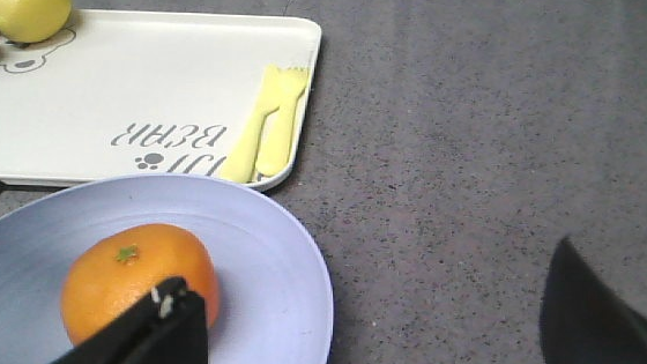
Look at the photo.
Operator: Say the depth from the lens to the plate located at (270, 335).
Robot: 30.5 centimetres
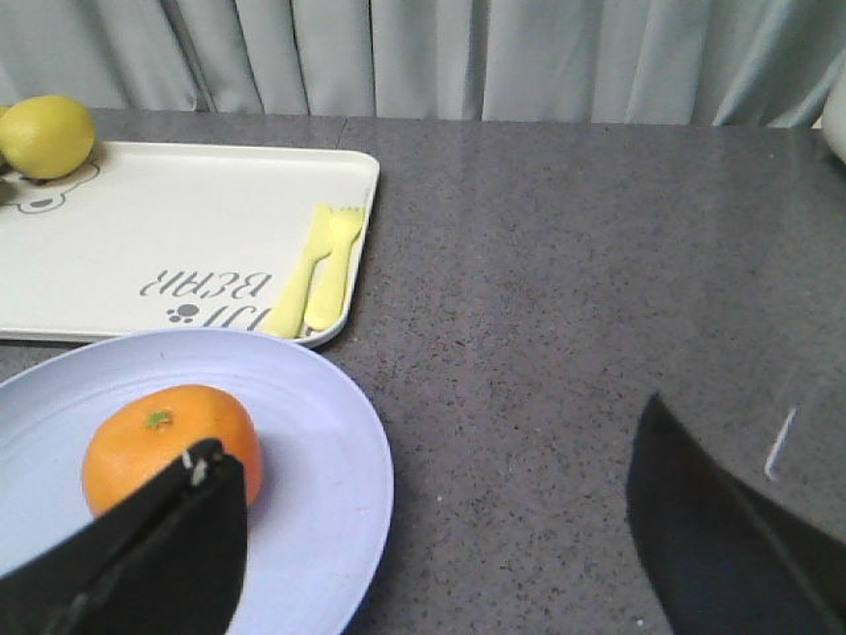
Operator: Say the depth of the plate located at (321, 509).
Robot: 30.7 centimetres
